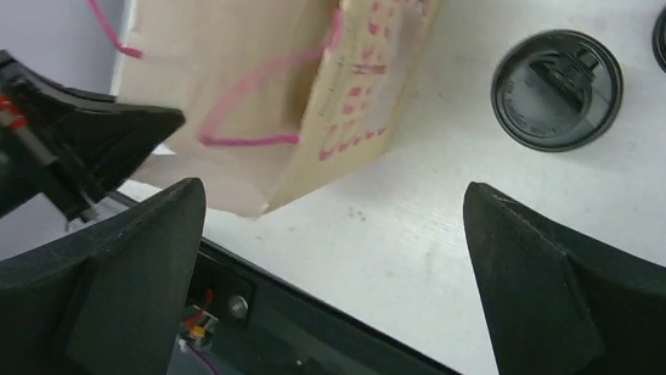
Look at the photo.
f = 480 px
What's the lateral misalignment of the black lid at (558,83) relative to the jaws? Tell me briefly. 155 mm right, more or less.
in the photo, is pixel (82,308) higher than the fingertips No.
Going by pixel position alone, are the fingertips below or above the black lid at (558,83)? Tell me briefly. In the frame, the fingertips are below the black lid at (558,83).
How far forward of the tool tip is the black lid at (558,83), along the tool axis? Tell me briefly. Estimated 160 mm.
